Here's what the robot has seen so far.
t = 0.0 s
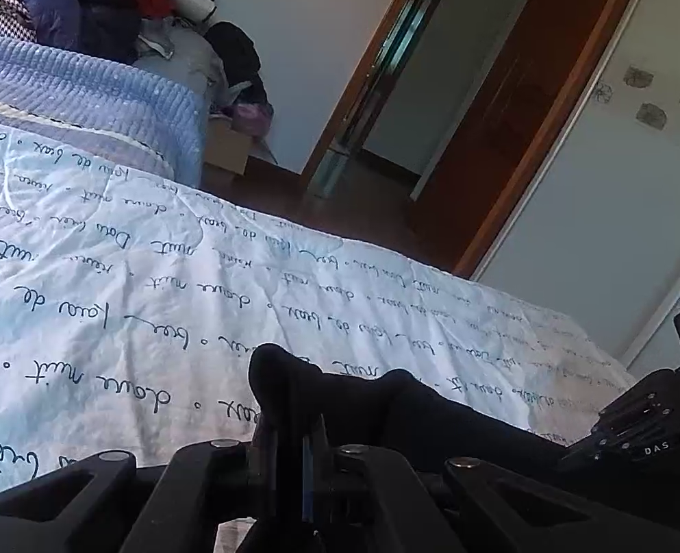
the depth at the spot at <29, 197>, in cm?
41
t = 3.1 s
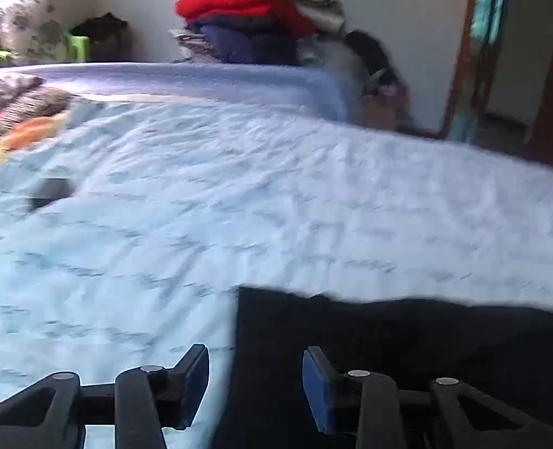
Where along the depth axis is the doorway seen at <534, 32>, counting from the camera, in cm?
314
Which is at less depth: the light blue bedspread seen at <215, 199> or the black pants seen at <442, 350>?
black pants
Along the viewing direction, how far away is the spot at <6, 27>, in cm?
165
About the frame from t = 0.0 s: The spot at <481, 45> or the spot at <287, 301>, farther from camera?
spot at <481, 45>
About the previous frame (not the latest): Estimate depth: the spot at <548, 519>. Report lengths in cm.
8
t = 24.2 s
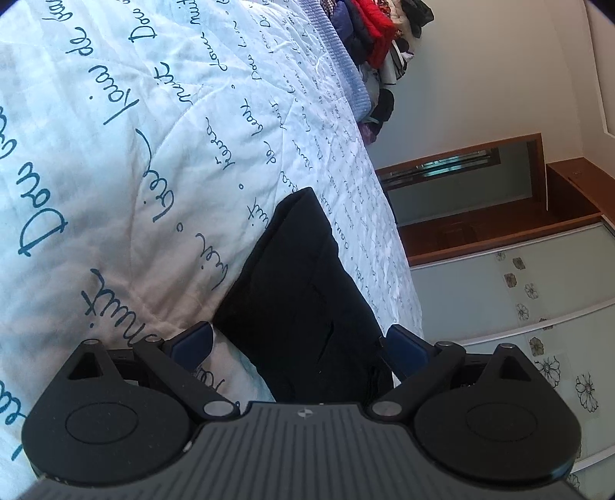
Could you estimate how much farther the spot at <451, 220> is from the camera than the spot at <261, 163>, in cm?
263
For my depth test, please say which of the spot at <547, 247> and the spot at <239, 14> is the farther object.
spot at <547, 247>
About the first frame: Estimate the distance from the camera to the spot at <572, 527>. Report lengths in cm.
7
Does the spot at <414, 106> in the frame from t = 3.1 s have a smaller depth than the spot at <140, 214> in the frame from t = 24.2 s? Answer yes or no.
No.
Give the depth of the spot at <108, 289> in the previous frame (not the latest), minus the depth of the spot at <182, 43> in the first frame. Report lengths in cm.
-149
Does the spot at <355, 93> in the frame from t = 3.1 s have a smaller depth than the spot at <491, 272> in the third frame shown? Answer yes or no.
No.
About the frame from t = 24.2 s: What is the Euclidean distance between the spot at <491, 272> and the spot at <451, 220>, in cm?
149
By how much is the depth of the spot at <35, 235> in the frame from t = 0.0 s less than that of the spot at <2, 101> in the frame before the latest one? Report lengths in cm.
49
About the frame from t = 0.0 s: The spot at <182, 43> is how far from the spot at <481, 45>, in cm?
267
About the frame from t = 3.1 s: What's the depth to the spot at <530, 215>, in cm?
56
